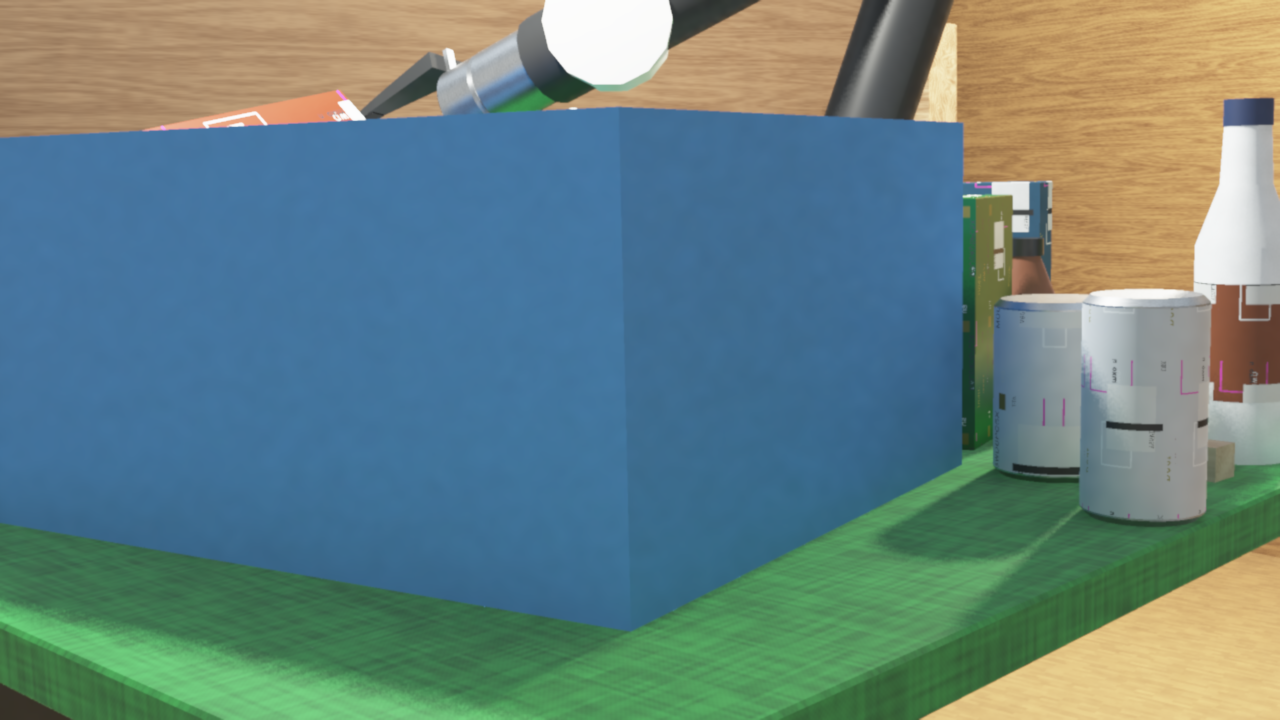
Guess how far the can at (1037, 387) is from the lens. Use centimetres.
Answer: 89.8
Find the distance between the bottle at (1244, 287) and the can at (1037, 387). Use centimetres.
Answer: 15.6
I'm wondering how far the spot at pixel (1148, 201) is from the spot at pixel (212, 37). Use centimetres.
Answer: 271.8
